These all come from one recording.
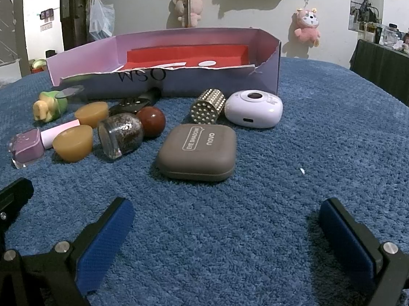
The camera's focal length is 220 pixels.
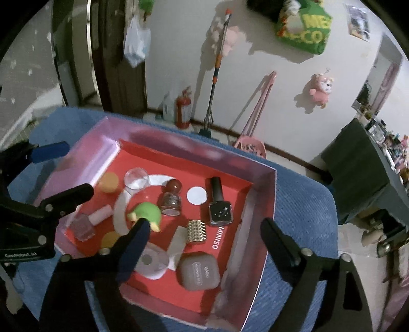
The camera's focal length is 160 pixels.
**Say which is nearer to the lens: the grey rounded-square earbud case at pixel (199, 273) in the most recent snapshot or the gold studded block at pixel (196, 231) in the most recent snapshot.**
The grey rounded-square earbud case.

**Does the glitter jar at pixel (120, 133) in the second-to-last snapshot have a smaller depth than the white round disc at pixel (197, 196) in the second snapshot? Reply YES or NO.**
YES.

